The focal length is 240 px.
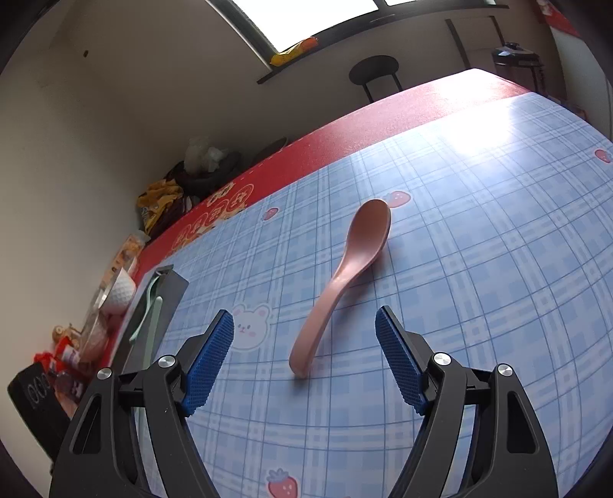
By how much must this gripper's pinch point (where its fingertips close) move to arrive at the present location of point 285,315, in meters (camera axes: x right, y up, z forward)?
(-0.015, -0.014, 0.067)

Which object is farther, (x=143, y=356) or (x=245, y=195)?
(x=245, y=195)

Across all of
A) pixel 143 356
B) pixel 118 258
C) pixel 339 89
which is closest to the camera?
pixel 143 356

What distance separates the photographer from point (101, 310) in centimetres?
46.5

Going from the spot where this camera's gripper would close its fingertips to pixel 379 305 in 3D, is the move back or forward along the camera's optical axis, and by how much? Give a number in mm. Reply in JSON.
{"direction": "forward", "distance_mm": 23}

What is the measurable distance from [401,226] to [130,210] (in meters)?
1.252

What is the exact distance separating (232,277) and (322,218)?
12.9cm

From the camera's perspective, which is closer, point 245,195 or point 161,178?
point 245,195

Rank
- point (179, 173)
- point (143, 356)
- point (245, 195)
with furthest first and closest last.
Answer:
point (179, 173), point (245, 195), point (143, 356)

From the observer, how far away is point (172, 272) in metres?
0.325

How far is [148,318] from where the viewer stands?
28.0 cm

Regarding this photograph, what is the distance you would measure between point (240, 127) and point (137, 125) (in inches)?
28.35

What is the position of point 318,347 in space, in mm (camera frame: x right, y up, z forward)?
(12, -65, 158)

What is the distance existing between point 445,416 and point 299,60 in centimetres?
125.0

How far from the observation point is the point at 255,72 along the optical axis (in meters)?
0.893

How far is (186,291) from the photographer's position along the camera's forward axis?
338 mm

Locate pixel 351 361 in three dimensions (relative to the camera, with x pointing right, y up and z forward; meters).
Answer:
(0.032, -0.068, 0.138)

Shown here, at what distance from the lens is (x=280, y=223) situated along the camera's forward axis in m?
0.296

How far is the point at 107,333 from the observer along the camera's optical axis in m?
0.484

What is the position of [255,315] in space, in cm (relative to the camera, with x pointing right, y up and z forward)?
(-4.4, -5.7, 21.6)

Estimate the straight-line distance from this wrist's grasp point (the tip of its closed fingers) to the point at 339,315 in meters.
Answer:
0.045

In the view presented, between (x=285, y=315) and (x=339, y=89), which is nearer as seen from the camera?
(x=285, y=315)

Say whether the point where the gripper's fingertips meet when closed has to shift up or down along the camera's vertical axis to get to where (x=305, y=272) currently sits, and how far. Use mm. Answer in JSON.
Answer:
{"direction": "up", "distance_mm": 21}

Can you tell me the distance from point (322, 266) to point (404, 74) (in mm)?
1181

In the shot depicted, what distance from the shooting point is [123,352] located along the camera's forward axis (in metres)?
0.293

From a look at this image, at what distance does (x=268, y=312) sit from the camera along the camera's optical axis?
20.9 centimetres

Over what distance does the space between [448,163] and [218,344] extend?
24.5 centimetres
